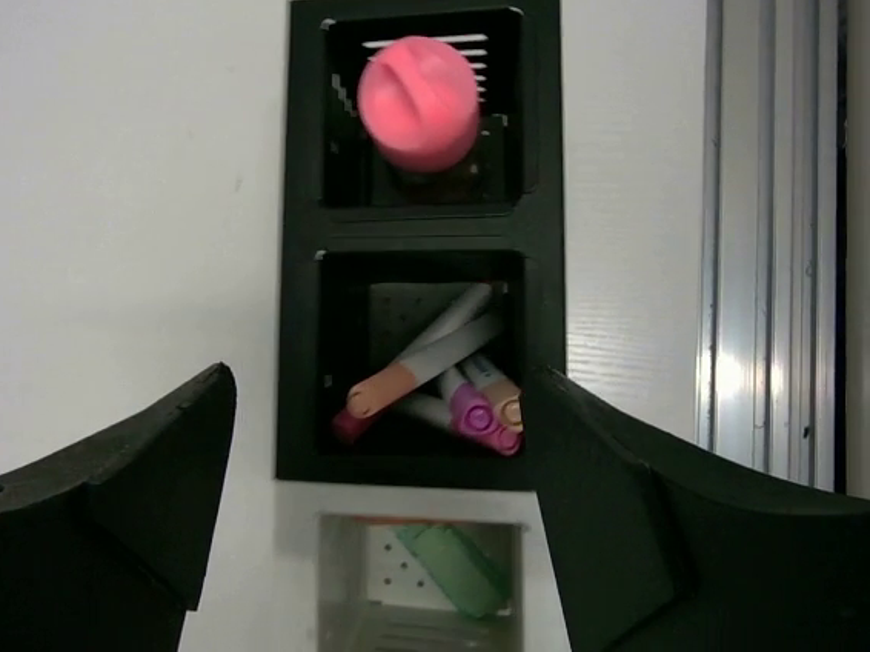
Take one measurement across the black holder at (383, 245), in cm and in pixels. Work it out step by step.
Physical span ≈ 10.3 cm
Edge pixels: (283, 231), (562, 237)
Span in pixels = √((562 - 283)² + (237 - 231)²) = 279 px
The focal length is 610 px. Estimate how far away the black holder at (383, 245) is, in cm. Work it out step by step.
Depth = focal length · physical span / span in pixels = 610 · 10.3 / 279 = 22.5 cm
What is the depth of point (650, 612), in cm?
7.9
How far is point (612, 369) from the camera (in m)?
0.334
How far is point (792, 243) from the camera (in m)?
0.346
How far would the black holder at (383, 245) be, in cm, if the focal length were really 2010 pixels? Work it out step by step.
Depth = focal length · physical span / span in pixels = 2010 · 10.3 / 279 = 74.2 cm
